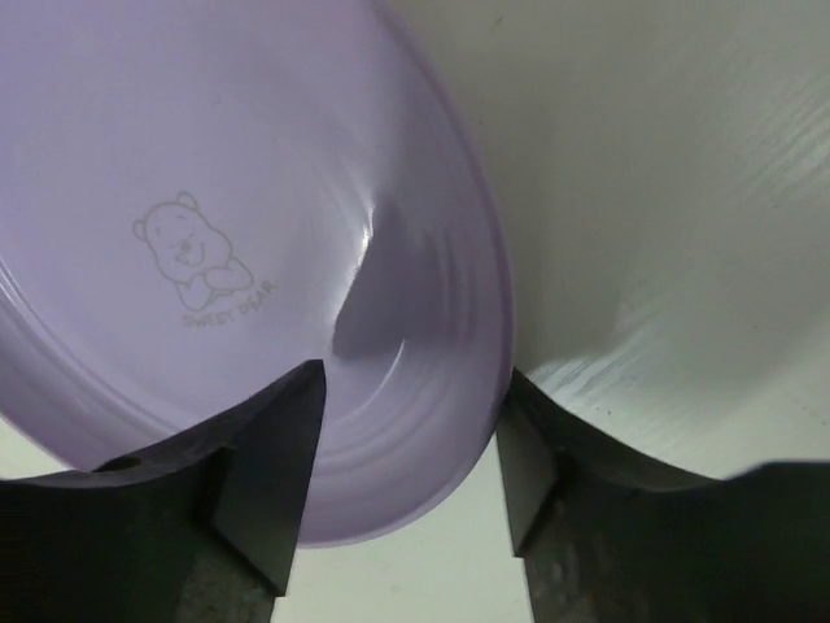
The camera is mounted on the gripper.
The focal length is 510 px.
Looking at this frame, how far are the fingertips from the purple plate at pixel <234, 221>? In meters, please.
0.065

